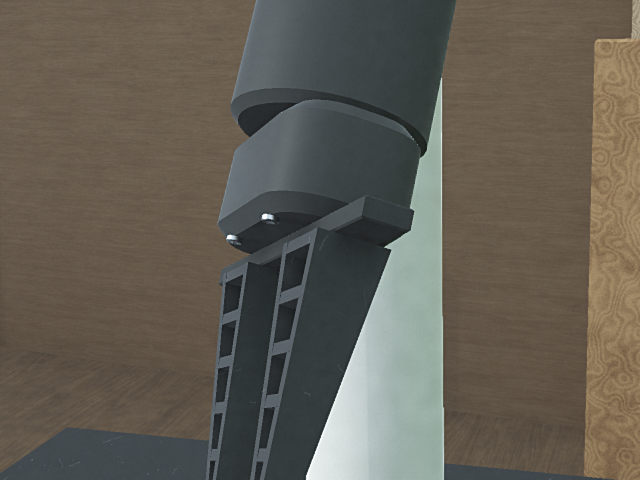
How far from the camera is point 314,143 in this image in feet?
1.04

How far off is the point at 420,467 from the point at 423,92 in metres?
0.34

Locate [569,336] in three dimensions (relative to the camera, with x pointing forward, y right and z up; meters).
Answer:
(3.850, 0.797, -0.308)

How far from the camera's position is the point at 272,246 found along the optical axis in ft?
1.16

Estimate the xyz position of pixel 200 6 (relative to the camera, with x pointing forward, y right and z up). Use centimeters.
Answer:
(423.7, -42.0, 82.1)

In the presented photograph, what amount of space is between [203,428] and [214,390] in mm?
3661

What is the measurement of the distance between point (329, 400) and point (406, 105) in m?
0.09

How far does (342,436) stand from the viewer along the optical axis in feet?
2.08

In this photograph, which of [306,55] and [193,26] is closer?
[306,55]

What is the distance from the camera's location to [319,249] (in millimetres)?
305

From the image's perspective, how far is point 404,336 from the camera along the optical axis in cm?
61.6

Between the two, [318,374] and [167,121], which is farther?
[167,121]

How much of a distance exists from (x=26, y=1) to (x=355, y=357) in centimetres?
422.8

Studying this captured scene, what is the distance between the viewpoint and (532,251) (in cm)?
385.3

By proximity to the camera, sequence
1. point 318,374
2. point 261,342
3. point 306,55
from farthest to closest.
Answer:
point 261,342 > point 306,55 > point 318,374

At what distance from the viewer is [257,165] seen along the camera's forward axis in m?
0.34

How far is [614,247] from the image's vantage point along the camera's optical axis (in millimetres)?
2104

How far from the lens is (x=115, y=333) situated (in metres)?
4.68

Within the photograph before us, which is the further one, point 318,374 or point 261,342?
point 261,342

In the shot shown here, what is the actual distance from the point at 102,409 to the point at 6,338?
953mm

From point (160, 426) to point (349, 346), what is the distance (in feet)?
12.36

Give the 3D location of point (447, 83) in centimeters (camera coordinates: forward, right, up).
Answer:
(387.7, 41.0, 50.3)

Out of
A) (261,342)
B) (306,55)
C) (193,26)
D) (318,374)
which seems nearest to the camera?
(318,374)
